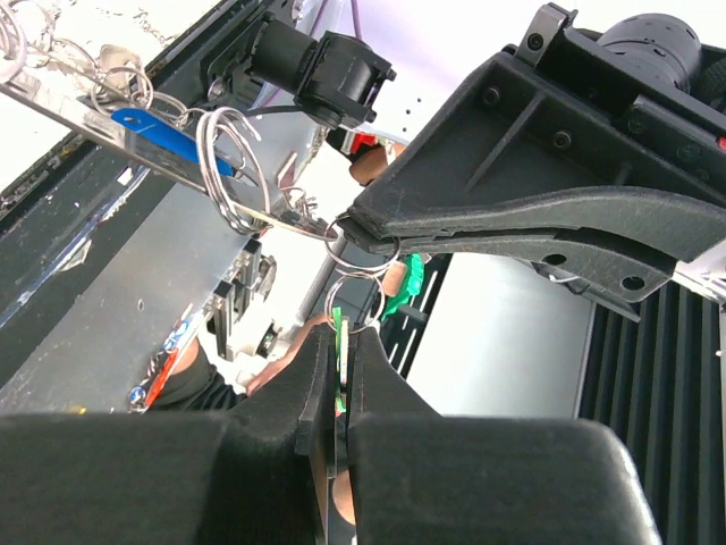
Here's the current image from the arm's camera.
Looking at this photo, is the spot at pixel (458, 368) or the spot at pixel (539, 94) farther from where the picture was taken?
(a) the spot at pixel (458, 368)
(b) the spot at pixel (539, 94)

a

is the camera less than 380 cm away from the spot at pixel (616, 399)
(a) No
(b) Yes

b

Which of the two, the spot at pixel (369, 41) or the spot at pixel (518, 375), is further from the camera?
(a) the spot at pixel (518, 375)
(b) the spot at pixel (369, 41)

a

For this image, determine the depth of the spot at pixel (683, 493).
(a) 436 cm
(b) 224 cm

b

